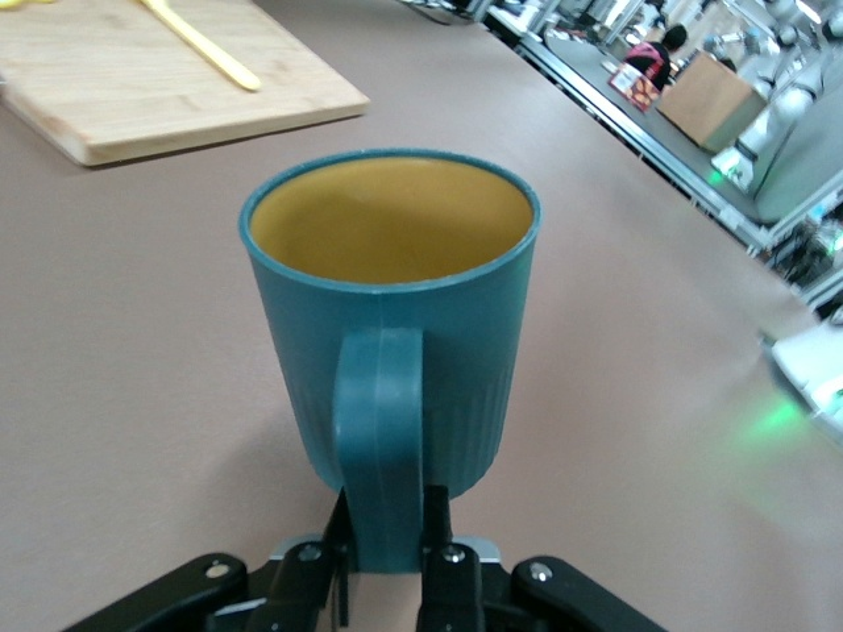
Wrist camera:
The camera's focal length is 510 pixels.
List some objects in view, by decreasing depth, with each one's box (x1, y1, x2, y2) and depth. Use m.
yellow utensil: [140, 0, 261, 91], 0.427 m
wooden cutting board: [0, 0, 369, 166], 0.334 m

